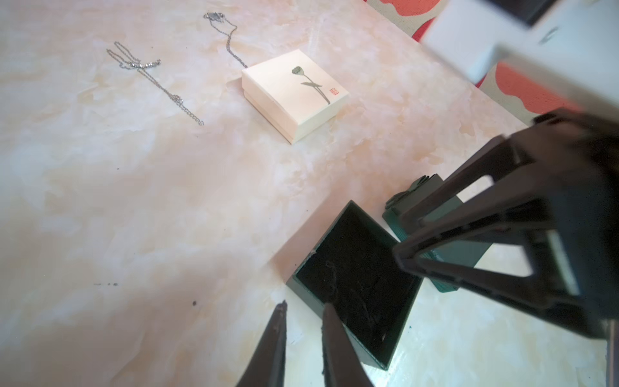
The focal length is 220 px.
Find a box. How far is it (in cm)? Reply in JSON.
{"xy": [291, 90], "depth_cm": 23.4}
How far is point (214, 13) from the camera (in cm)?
33.1
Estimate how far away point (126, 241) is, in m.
0.164
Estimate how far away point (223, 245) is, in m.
0.179
